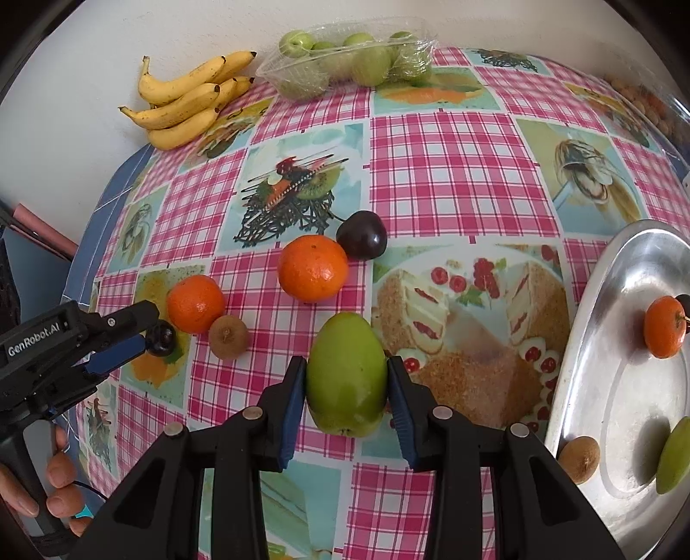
Question: If this photo were rotated 90 degrees counterclockwise, would the green fruit at [346, 368] end up above or below the brown fruit at [228, 335]?
A. above B. below
Answer: A. above

Question: A horizontal scan of the image sees the green fruit at [346, 368] before the brown fruit at [228, 335]. At which edge, right or left, does the scan finish?
A. left B. right
Answer: A. left

